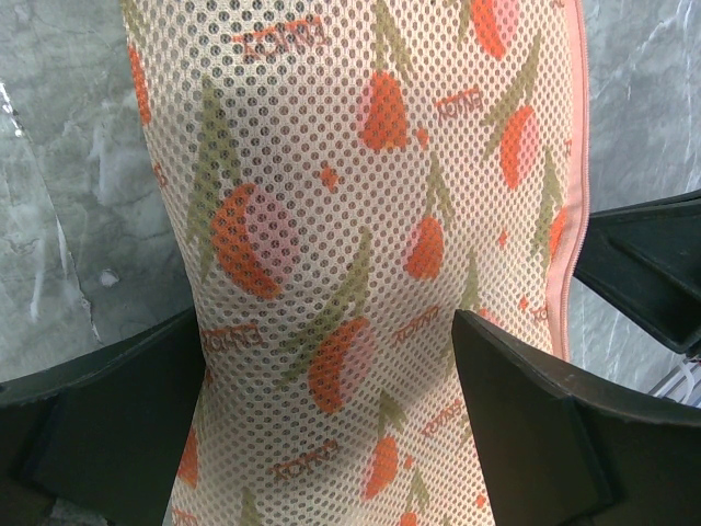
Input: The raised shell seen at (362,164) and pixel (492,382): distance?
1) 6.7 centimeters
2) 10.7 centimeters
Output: 1
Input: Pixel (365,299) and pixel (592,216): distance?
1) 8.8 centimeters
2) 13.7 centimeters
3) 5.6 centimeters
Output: 2
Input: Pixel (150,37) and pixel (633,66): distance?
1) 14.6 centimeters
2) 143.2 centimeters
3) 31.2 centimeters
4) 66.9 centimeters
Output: 3
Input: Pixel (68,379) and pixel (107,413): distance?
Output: 1.0 centimeters
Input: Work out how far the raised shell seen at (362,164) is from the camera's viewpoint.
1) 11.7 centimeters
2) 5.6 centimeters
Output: 1
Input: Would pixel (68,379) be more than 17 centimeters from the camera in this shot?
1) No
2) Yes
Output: 1
